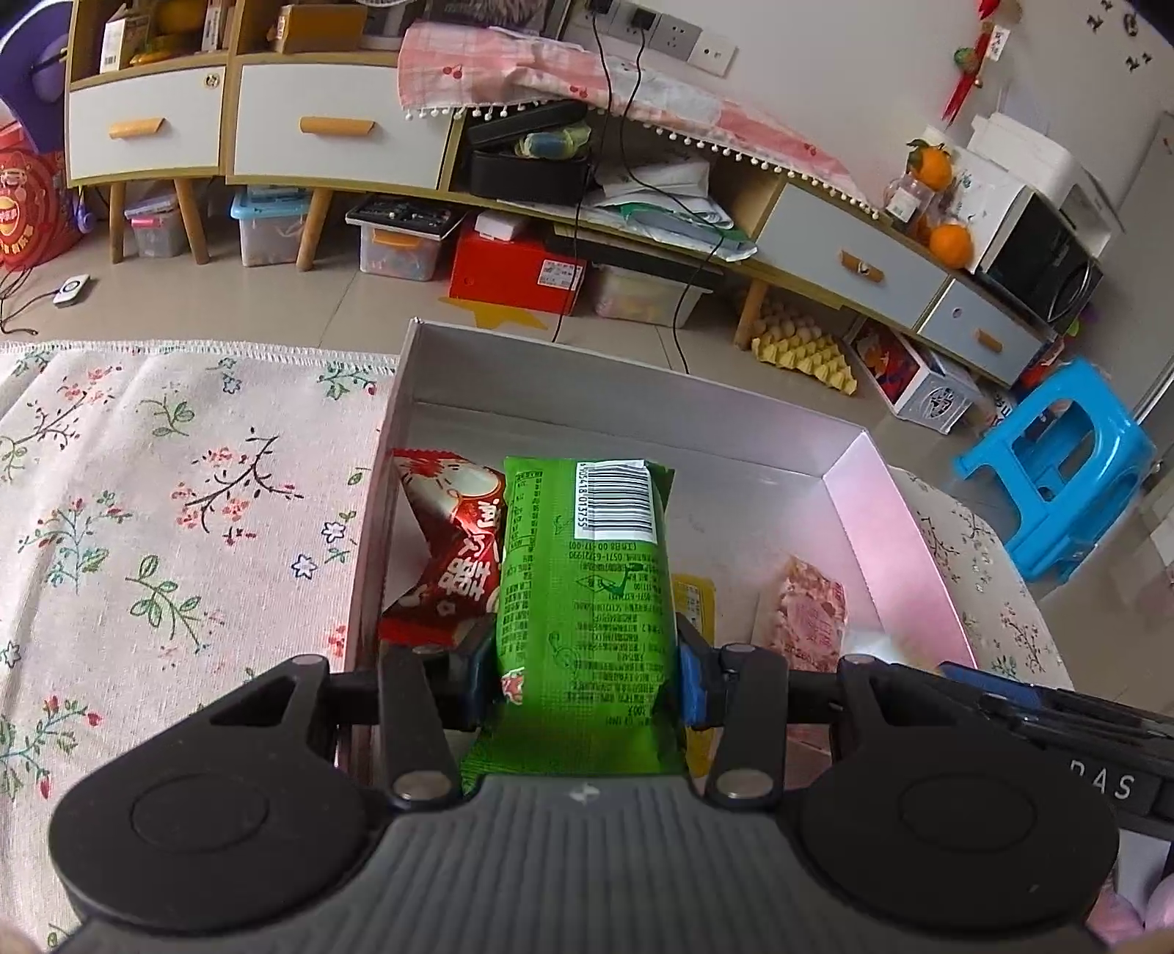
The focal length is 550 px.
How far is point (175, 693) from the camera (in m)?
0.128
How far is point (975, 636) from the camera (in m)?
0.270
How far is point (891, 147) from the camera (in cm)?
90.1
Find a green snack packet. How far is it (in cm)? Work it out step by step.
Position in the image: (588, 585)
Edge pixels: (495, 618), (674, 613)
Apparent span = sqrt((674 - 495)^2 + (618 - 613)^2) = 179 px
Actual span: about 4.2 cm
Distance = focal length * actual span / apparent span = 550 * 4.2 / 179 = 12.9 cm
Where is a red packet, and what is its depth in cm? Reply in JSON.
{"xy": [446, 541], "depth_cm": 16.6}
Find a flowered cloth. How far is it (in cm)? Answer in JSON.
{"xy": [169, 514], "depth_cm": 16.3}
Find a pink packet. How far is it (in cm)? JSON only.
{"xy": [806, 617], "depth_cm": 19.5}
